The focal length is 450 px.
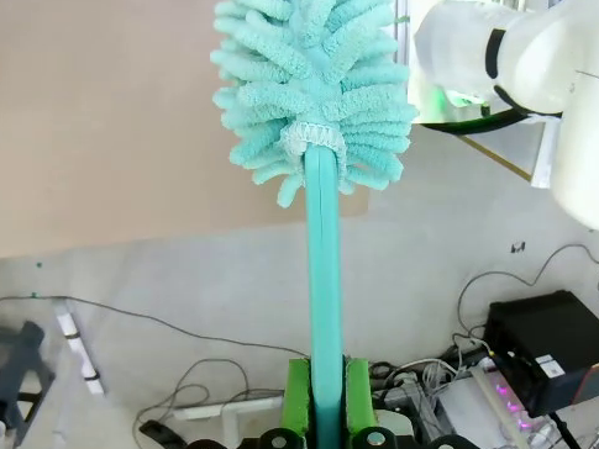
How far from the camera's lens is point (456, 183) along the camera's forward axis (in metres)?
1.488

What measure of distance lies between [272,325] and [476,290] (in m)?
0.838

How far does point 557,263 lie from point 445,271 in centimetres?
59.2

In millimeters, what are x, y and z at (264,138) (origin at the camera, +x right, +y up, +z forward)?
(-11, 27, 137)

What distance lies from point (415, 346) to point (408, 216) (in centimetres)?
62.7

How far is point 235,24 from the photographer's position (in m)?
0.136

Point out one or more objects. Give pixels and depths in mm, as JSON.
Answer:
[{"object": "table", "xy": [63, 90], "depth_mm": 422}, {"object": "fluffy duster", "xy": [311, 64], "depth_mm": 130}, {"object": "teal handle", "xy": [324, 263], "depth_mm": 126}]

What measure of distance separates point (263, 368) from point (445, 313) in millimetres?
779

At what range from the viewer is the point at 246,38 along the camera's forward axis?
5.09 inches

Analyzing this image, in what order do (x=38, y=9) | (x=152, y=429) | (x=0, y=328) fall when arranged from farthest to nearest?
(x=152, y=429), (x=0, y=328), (x=38, y=9)

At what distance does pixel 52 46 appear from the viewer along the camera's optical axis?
398mm

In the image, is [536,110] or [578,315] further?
[578,315]

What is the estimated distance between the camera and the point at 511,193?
1548 millimetres

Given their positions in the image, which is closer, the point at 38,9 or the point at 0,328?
the point at 38,9

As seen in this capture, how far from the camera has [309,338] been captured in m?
1.725

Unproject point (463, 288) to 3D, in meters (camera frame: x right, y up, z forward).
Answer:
(0.659, -0.250, 1.705)

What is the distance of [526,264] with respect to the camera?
1722mm

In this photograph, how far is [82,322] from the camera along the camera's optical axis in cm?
155.0
